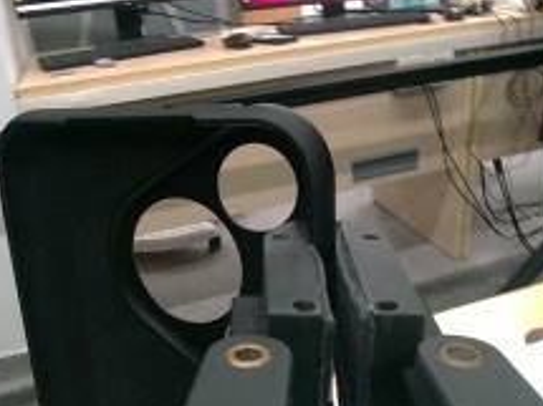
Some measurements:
the depth at the phone case @ column 109, row 276? Reply in plain English.
Answer:
That's 0.15 meters.
How far into the scene is point column 102, row 3, counting from the camera? Reply in plain English.
Answer:
The camera is 1.59 meters from point column 102, row 3.
At what distance from the camera does point column 99, row 59 appear? Reply in plain English.
Answer:
Maybe 1.42 meters.
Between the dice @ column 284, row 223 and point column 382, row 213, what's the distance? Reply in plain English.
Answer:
I can't tell, because I don't see any dice.
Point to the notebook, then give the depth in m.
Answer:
No notebook in view, so I can't say.
